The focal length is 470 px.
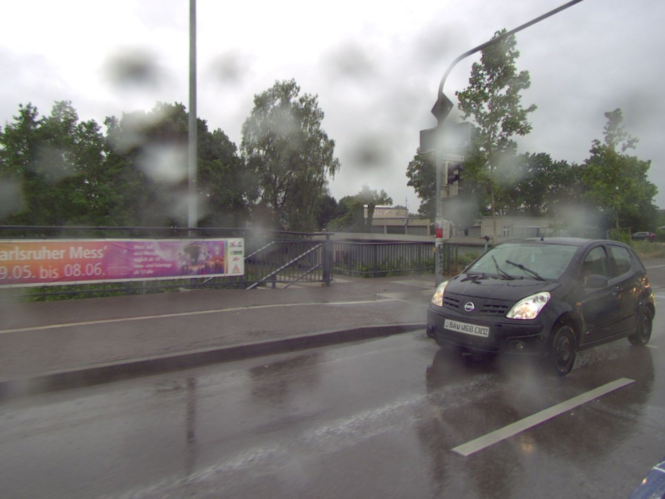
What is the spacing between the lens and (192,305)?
796cm

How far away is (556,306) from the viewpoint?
515 cm

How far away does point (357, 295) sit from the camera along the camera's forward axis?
1047 cm

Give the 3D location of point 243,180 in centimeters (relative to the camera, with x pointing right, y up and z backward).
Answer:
(-918, 682, -4734)

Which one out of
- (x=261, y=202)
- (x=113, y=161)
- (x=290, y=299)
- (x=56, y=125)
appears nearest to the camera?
(x=290, y=299)

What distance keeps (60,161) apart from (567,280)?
39.5 meters

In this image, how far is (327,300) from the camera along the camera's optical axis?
30.7 feet

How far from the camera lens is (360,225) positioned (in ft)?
243

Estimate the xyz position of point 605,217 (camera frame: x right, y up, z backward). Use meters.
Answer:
(45.85, 5.33, -84.03)

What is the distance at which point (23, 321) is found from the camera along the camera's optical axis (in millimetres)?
6337

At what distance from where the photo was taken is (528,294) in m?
5.44

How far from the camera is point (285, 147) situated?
39.3 metres

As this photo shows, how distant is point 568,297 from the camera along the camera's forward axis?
5.43m

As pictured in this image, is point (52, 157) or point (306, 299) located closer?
point (306, 299)

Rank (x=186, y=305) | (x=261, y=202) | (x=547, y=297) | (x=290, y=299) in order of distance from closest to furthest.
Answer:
(x=547, y=297)
(x=186, y=305)
(x=290, y=299)
(x=261, y=202)

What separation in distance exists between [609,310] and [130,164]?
1532 inches

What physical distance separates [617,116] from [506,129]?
11506mm

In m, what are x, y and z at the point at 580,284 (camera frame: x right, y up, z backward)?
(2.76, -0.38, -5.58)

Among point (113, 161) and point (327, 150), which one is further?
point (327, 150)

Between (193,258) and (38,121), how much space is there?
25200 millimetres

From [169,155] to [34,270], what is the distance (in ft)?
95.8

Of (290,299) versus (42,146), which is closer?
(290,299)

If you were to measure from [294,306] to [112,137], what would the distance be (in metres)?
33.4
